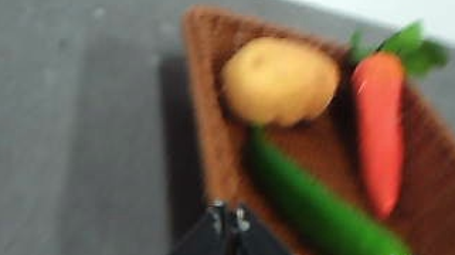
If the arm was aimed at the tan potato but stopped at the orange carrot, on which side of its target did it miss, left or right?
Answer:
Right.
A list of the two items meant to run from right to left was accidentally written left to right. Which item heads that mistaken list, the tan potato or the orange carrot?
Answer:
The tan potato.
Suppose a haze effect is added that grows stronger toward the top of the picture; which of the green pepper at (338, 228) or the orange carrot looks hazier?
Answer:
The orange carrot.
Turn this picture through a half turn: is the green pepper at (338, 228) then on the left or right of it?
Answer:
Left.
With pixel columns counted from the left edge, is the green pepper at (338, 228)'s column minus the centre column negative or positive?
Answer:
Positive.
